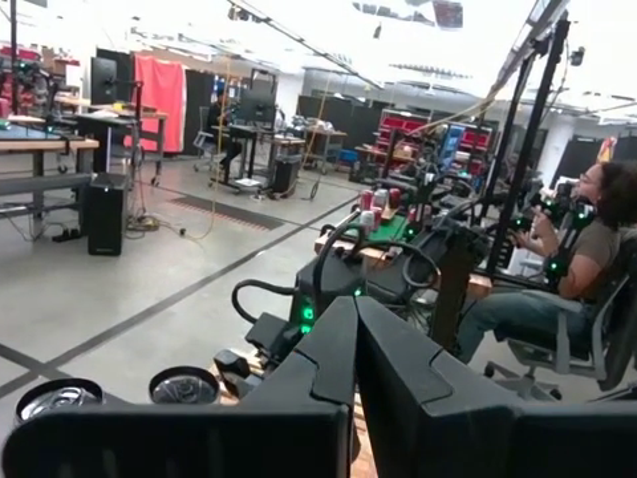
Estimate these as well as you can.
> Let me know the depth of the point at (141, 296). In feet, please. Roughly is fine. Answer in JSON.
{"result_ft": 10}
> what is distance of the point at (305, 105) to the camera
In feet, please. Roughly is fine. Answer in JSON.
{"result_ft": 20}
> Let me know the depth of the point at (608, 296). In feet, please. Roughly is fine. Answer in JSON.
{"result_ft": 7}
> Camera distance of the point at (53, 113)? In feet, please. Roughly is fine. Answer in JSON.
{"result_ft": 11}
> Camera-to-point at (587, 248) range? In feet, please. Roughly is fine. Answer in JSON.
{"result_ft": 6}
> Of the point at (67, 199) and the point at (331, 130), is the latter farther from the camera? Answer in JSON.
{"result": true}
